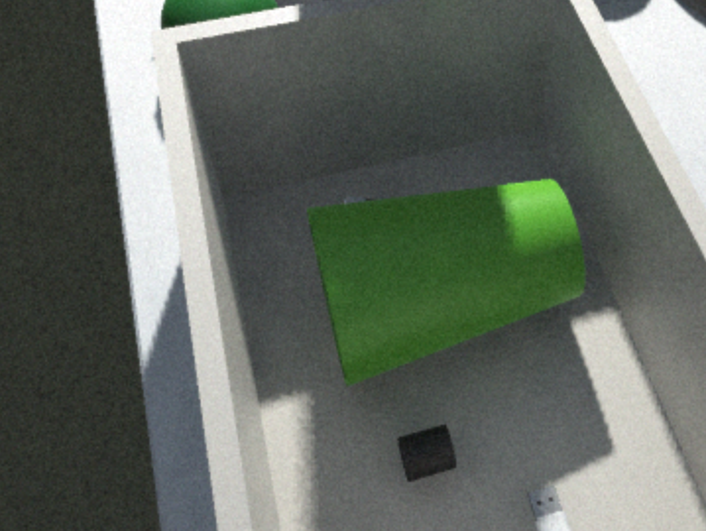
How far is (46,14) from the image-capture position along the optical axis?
1.905 metres

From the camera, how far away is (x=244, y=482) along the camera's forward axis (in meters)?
0.338

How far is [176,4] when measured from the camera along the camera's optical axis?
55.1 cm

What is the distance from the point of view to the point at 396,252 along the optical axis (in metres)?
0.427

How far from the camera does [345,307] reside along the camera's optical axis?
421 millimetres

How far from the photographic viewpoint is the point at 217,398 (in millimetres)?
354

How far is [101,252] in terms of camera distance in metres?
1.605

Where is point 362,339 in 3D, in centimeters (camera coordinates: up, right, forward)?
(-3.0, 0.5, 42.7)

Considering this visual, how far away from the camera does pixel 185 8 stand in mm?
547

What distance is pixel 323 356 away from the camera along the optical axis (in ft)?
1.611

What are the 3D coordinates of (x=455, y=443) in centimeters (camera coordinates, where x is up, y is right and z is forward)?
(-8.0, 4.7, 46.1)

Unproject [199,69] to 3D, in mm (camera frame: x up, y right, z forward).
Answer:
(90, -70, 465)
